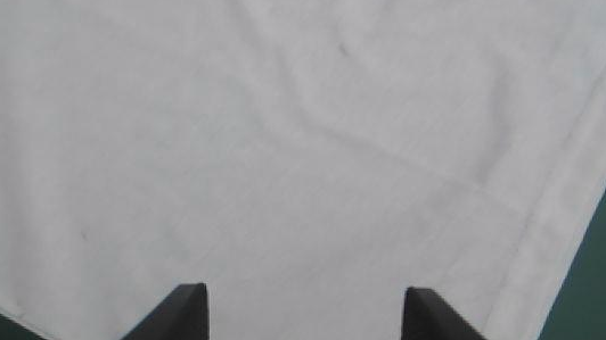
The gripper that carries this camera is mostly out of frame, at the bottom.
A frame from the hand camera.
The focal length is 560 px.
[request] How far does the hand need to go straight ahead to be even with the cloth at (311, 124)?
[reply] 176 millimeters
